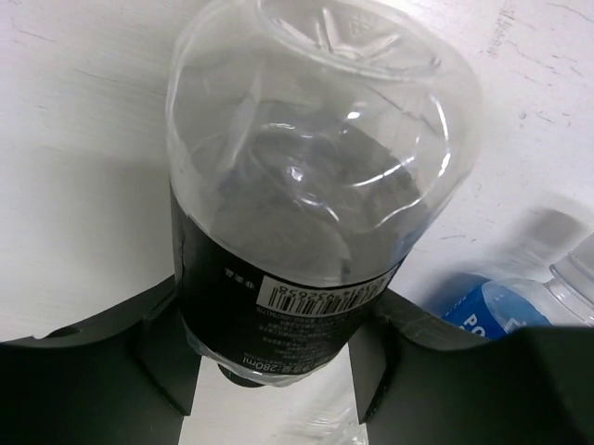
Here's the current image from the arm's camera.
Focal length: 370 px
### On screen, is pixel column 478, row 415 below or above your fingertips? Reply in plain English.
In the frame, pixel column 478, row 415 is below the fingertips.

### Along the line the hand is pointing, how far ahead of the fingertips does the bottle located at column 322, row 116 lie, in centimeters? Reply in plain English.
For the fingertips to be even with the bottle located at column 322, row 116, the arm must advance 1.8 centimeters.

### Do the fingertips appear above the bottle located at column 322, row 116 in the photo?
No.

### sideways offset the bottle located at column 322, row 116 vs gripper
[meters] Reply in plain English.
The arm's lateral step to align the jaws with the bottle located at column 322, row 116 is 0.015 meters to the right.

